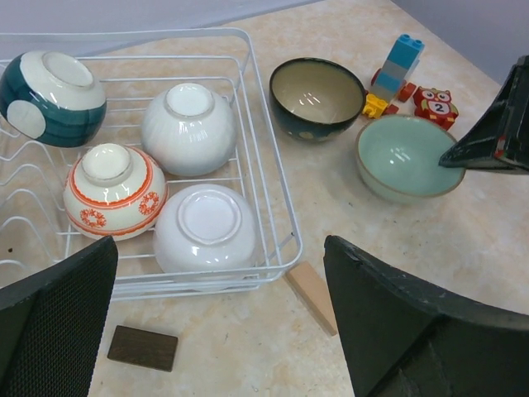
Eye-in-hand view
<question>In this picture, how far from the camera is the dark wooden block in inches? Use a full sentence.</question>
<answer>The range from the camera to the dark wooden block is 12.9 in.</answer>
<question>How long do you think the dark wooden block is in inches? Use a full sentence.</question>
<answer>Measured end to end, the dark wooden block is approximately 2.4 in.</answer>
